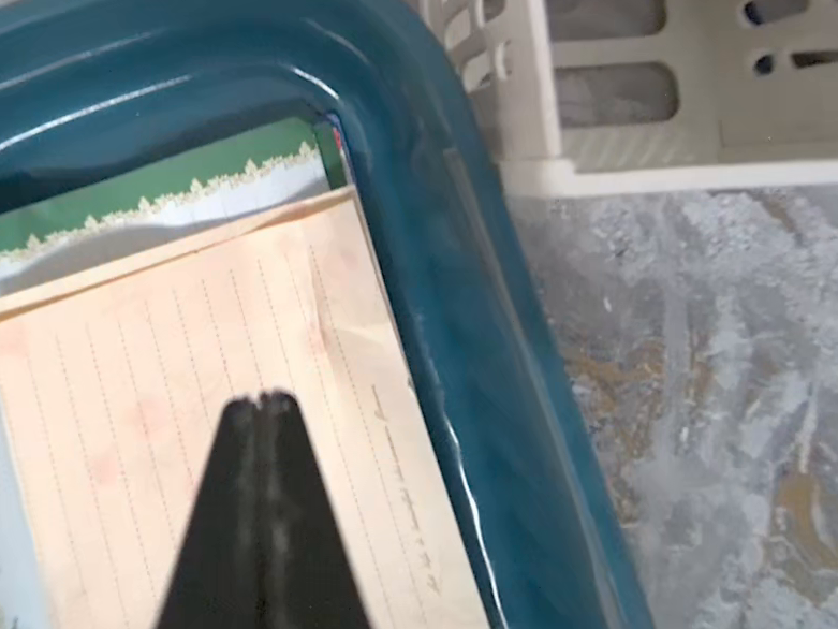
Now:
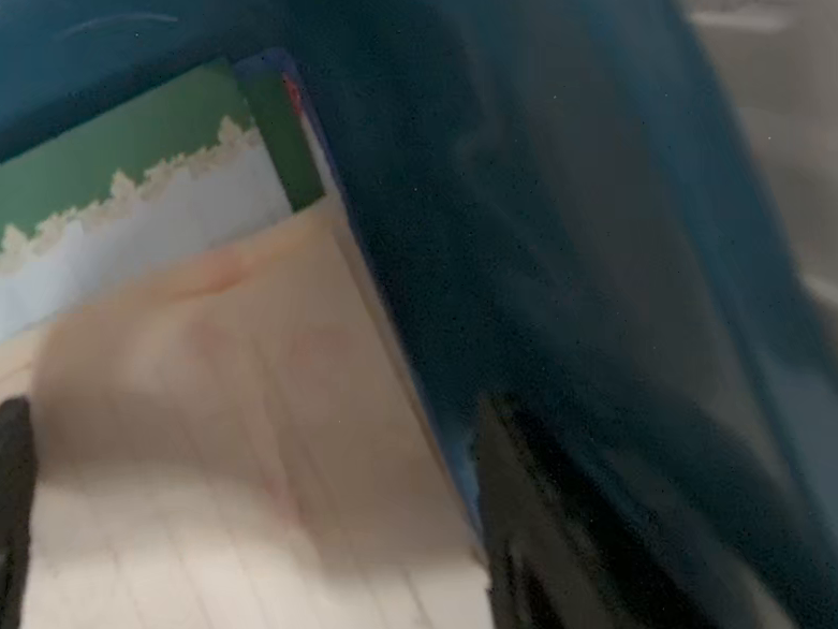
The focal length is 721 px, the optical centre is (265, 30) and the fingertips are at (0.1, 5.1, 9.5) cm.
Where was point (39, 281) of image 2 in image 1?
[206, 208]
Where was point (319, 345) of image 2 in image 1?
[341, 258]
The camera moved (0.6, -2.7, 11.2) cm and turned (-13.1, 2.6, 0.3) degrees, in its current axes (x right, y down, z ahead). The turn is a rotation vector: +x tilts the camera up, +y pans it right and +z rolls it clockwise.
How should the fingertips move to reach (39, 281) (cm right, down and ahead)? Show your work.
In image 1: (206, 208)
Lens distortion: small
With the camera's turn undone = (206, 208) rotated by (13.1, -2.6, -0.3) degrees = (175, 40)
Parallax in y = 40 - 281 = -241 px
Pixels from centre = 40 - 30 = 10 px
Depth = (focal length · move down - pixels from centre · move ahead) / parallax = (721 · (-2.7) - 10 · 11.2) / (-241) = (-1946.7 - 112) / (-241) = -2058.7 / (-241) = 8.5 cm
Right of the camera ≈ -2.7 cm
Down from the camera ≈ 2.8 cm
Offset = (right, down, depth) - fingertips = (-2.7, 2.8, 8.5) - (0.1, 5.1, 9.5) = (-2.8, -2.3, -1.0) cm
Is that point where the fingertips would close? no
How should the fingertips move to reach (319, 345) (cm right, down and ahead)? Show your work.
In image 1: (341, 258)
Lens distortion: small
With the camera's turn undone = (341, 258) rotated by (13.1, -2.6, -0.3) degrees = (306, 85)
Parallax in y = 85 - 345 = -260 px
Pixels from centre = 85 - 30 = 55 px
Depth = (focal length · move down - pixels from centre · move ahead) / parallax = (721 · (-2.7) - 55 · 11.2) / (-260) = (-1946.7 - 616) / (-260) = -2562.7 / (-260) = 9.9 cm
Right of the camera ≈ 0.7 cm
Down from the camera ≈ 4.0 cm
Offset = (right, down, depth) - fingertips = (0.7, 4.0, 9.9) - (0.1, 5.1, 9.5) = (0.6, -1.1, 0.4) cm
Is that point where the fingertips would close? maybe
